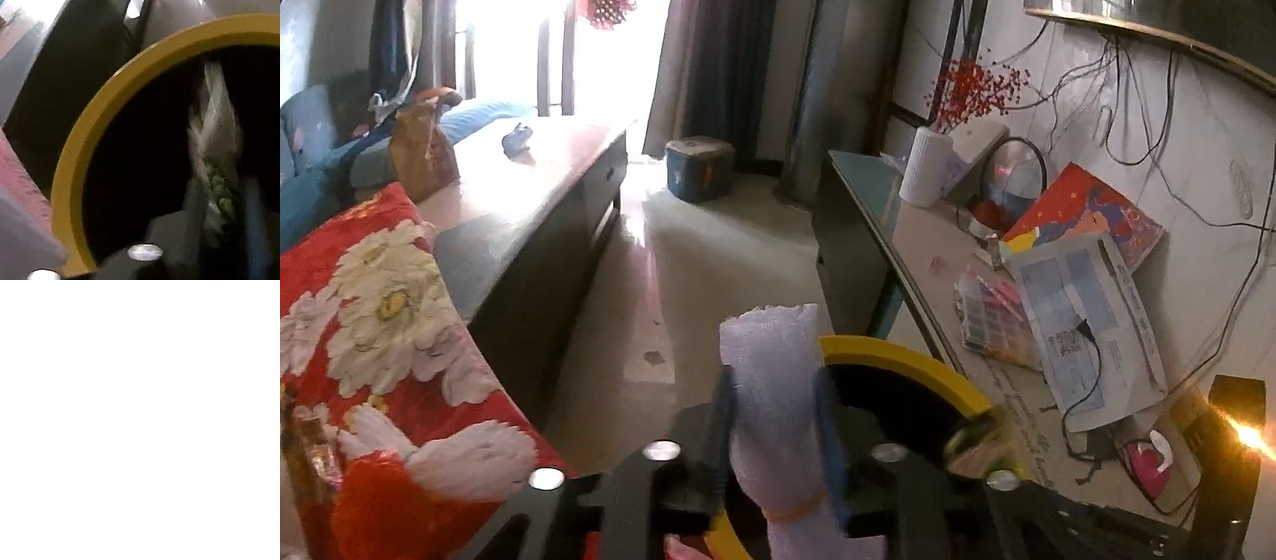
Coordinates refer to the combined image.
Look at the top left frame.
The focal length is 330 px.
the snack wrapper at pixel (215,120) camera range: 11.5 cm
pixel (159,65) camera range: 30.9 cm
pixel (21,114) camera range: 67.4 cm
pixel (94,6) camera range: 99.8 cm
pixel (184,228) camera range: 8.8 cm
